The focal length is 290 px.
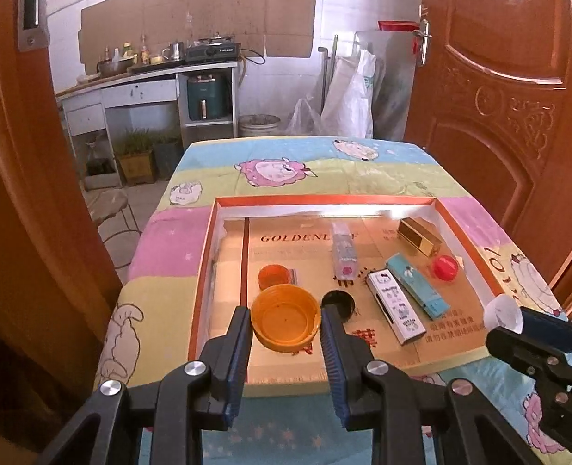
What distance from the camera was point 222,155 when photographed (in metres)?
0.523

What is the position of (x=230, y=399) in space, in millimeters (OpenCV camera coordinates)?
(-16, 47, 69)

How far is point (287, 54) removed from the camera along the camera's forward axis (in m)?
1.758

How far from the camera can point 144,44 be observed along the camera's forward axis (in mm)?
1540

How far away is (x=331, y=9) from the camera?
1.564 metres

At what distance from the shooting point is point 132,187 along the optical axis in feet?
5.548

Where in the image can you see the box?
(424,362)

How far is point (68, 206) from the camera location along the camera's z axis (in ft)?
0.594

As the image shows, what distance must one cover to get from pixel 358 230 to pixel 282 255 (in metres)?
0.105

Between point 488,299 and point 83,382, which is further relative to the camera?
point 488,299

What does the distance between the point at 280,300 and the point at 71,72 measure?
8.452 ft

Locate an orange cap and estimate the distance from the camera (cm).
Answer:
(286, 323), 12.1 cm

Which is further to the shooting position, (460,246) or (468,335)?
(460,246)

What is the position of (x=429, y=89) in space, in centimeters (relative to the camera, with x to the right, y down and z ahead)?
(52.1, -52.8, 84.6)

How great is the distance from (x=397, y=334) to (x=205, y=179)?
363 millimetres

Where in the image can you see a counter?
[209,58]

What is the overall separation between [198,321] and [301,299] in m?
0.125

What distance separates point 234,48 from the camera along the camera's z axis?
1308 millimetres

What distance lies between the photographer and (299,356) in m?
0.213
